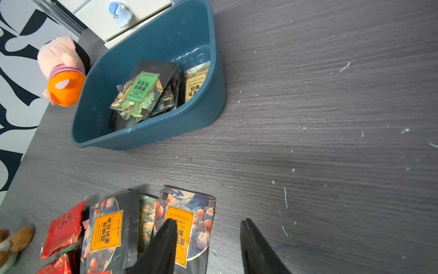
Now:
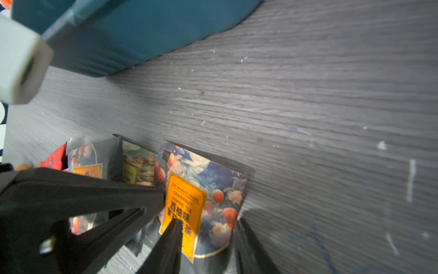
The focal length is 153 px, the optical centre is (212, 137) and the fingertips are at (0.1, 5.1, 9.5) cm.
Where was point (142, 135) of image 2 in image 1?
[150, 189]
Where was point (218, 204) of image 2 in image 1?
[201, 218]
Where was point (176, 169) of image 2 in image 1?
[172, 203]
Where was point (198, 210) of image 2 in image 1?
[189, 225]
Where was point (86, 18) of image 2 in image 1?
[136, 130]
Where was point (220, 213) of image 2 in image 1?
[202, 224]
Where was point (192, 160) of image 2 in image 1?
[183, 195]
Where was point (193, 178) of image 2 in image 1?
[185, 206]
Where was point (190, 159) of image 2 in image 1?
[182, 195]
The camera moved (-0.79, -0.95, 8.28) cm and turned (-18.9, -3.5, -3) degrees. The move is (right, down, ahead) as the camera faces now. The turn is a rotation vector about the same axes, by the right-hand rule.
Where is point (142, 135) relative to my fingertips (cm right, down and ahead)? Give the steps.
Same point in image 1: (150, 189)
Lens distortion: small
Corrected for the turn = (150, 189) rotated by (18.9, 3.5, 3) degrees = (162, 133)
Shift in x = 162 - 142 = 20 px
Pixels from centre = 162 - 212 = -50 px
Depth = (focal length × move right - pixels from centre × move ahead) / shift = (153 × (-0.79) - (-50) × 8.28) / 20 = (-120.87 - (-414)) / 20 = 293.13 / 20 = 14.7 cm
Right of the camera = (x - centre x) × depth / focal length = (142 - 212) × 14.7 / 153 = -6.7 cm
Down from the camera = (y - centre y) × depth / focal length = (135 - 137) × 14.7 / 153 = -0.2 cm
Offset = (right, down, depth) - fingertips = (-6.7, -0.2, 14.7) - (0.1, 5.1, 9.5) = (-6.8, -5.3, 5.2) cm
Between the fingers? no
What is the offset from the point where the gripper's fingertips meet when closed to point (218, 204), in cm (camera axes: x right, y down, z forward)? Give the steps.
Same point in image 1: (201, 218)
Lens distortion: small, but non-square pixels can throw off triangulation
Depth ≈ 9.6 cm
Right of the camera ≈ 0.3 cm
Down from the camera ≈ 3.9 cm
Offset = (right, down, depth) - fingertips = (0.3, 3.9, 9.6) - (0.1, 5.1, 9.5) = (0.2, -1.2, 0.1) cm
Between the fingers? maybe
